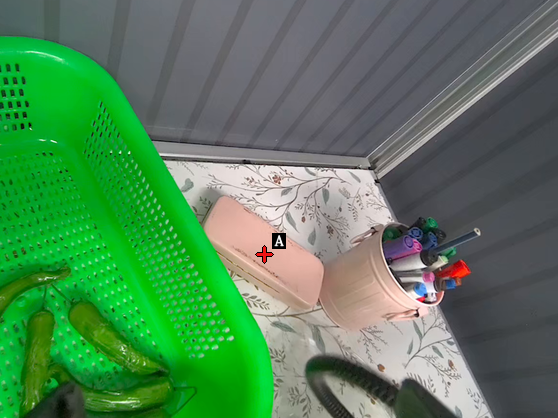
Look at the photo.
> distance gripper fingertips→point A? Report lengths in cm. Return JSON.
{"value_cm": 29.0}
